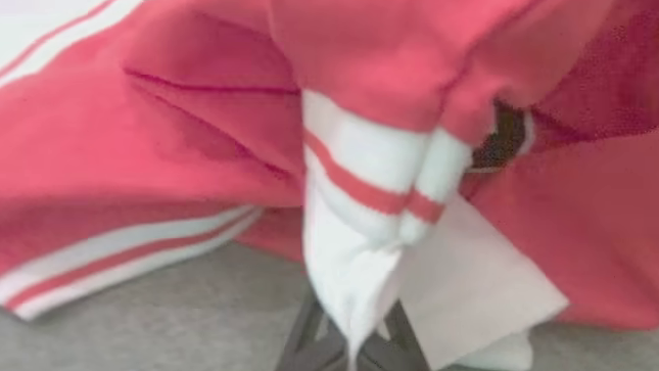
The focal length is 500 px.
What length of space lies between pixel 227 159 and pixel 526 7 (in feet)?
0.288

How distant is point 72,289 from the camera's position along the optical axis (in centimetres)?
12.6

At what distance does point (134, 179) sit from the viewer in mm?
131

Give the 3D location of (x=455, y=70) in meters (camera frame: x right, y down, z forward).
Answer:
(0.020, -0.018, 0.079)

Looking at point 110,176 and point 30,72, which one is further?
point 30,72

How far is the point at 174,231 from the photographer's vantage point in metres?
0.141

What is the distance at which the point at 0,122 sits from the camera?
0.466 feet

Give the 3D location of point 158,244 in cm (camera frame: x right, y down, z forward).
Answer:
(-4.7, 1.7, 13.9)

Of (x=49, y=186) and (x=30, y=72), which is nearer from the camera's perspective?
(x=49, y=186)

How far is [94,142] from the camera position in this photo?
13.8 cm

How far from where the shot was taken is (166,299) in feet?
0.433

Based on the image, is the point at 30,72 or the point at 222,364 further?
the point at 30,72

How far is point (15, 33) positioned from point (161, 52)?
11.3 centimetres

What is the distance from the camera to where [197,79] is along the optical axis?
134 millimetres

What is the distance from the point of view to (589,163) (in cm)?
12.6

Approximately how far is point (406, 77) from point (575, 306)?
0.329 ft

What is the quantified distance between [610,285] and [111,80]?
15.9 cm

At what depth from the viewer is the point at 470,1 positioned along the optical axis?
0.079 metres

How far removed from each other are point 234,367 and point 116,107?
80 mm

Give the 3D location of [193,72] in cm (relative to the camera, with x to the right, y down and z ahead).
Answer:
(-3.5, -2.9, 13.3)

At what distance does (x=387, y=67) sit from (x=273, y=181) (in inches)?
2.36
